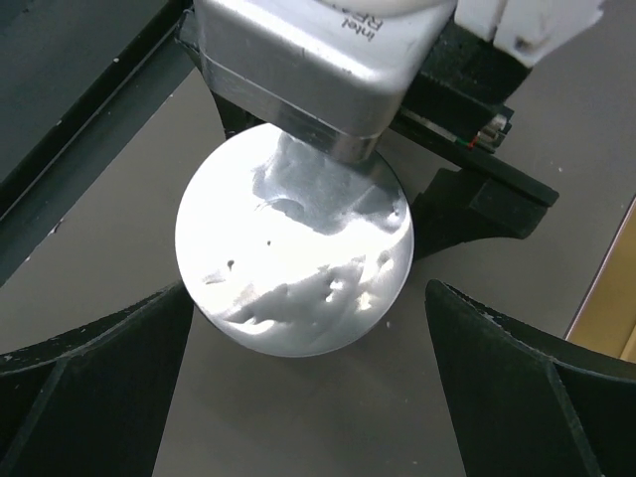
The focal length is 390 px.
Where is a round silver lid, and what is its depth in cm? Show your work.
Pixel: (294, 238)
Edges: (178, 214), (407, 276)
Span in the image = √((407 − 178)² + (276 − 214)²) = 237 px
True span ≈ 8.2 cm
Distance = focal length × true span ÷ span in the image = 390 × 8.2 ÷ 237 = 13.5 cm
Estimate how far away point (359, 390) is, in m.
0.22
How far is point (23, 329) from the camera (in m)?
0.22
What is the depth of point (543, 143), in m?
0.25
